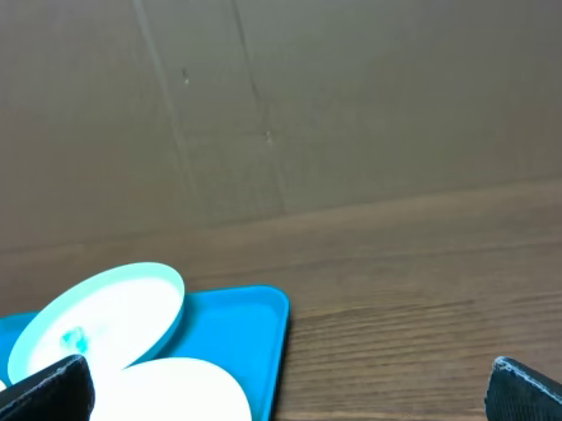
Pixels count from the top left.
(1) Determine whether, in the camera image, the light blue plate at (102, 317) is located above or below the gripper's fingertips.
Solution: above
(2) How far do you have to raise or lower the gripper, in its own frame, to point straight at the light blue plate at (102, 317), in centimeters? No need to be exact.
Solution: down by 22
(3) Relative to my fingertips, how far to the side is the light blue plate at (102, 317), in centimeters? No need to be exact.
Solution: left by 22
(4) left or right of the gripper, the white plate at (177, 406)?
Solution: left
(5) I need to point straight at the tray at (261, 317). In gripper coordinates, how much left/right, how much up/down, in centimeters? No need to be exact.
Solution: left by 3 and down by 19
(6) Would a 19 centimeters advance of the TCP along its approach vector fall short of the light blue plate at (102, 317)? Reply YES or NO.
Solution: YES
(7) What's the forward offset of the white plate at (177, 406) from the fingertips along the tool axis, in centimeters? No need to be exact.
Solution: 17
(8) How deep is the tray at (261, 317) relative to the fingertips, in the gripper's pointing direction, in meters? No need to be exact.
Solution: 0.28
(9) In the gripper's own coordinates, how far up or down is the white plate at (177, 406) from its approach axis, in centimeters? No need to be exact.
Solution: down by 20
